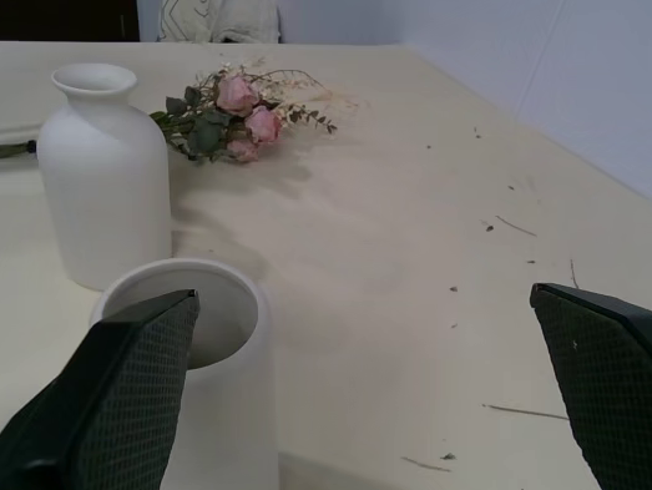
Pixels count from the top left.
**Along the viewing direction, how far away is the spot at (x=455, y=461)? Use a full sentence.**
The estimated depth of the spot at (x=455, y=461) from the camera is 10 inches.

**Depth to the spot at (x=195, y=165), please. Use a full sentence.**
From the lens, the spot at (x=195, y=165) is about 19 inches away.

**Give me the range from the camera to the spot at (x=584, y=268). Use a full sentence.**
Seen from the camera, the spot at (x=584, y=268) lies at a depth of 17 inches.

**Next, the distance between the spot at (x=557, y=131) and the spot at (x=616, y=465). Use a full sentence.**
The distance separating the spot at (x=557, y=131) and the spot at (x=616, y=465) is roughly 28 inches.

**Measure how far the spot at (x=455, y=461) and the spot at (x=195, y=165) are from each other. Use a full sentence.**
The straight-line distance between the spot at (x=455, y=461) and the spot at (x=195, y=165) is 14 inches.

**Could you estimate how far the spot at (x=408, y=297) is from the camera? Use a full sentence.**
In camera coordinates, the spot at (x=408, y=297) has a depth of 15 inches.

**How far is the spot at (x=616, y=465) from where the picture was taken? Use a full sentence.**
The estimated depth of the spot at (x=616, y=465) from the camera is 3 inches.

